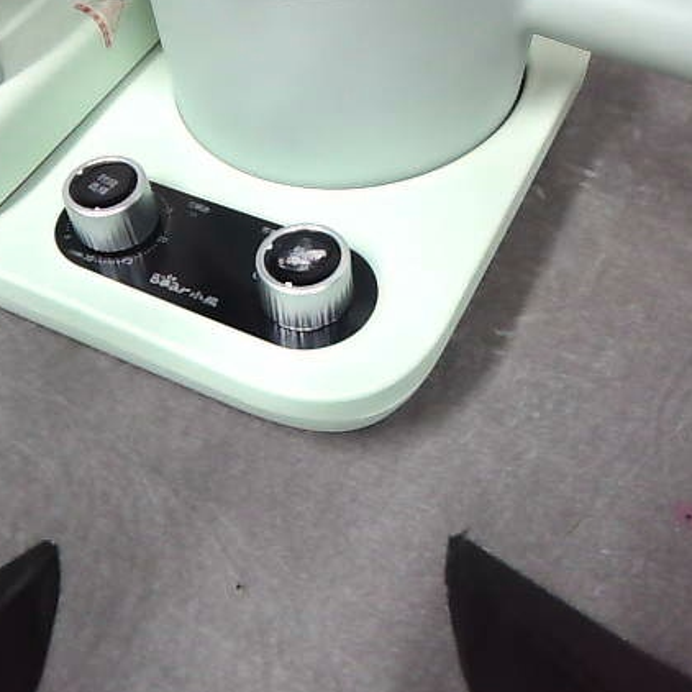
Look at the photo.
Splitting the photo into two halves along a vertical line through the gripper, is the knob located at x=109, y=195 missing from the left or right part?
right
Which of the gripper's sides, left or right, faces away from the knob located at x=109, y=195 from the wrist camera's view?
right
